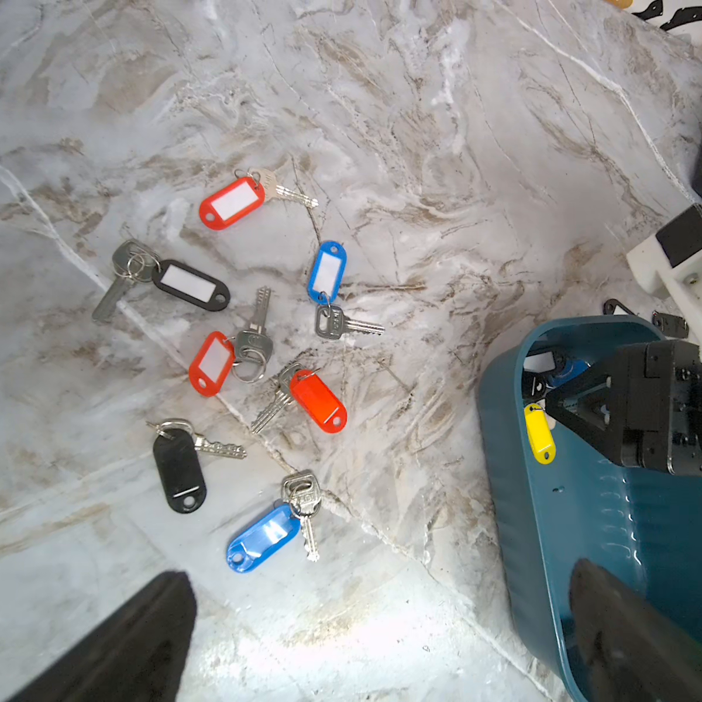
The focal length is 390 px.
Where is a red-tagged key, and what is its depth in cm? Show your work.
Position in the image: (313, 393)
Edge pixels: (295, 375), (343, 427)
Size in pixels = √((343 − 295)² + (427 − 375)²) = 71 px
Real size ≈ 4.8 cm
Distance from the camera = focal length × real size / size in pixels = 390 × 4.8 / 71 = 26.4 cm
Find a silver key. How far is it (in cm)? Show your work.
Position in the image: (133, 259)
Edge pixels: (103, 322), (143, 244)
Size in pixels = √((143 − 103)² + (322 − 244)²) = 88 px
Real size ≈ 5.2 cm
Distance from the camera = focal length × real size / size in pixels = 390 × 5.2 / 88 = 23.0 cm
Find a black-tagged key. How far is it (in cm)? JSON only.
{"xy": [184, 281], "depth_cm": 25.6}
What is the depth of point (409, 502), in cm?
28.7
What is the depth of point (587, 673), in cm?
8.8
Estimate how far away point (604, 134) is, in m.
0.432
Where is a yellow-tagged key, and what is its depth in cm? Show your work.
Position in the image: (539, 417)
Edge pixels: (531, 404), (547, 463)
Size in pixels = √((547 − 531)² + (463 − 404)²) = 61 px
Real size ≈ 4.8 cm
Distance from the camera = focal length × real size / size in pixels = 390 × 4.8 / 61 = 30.7 cm
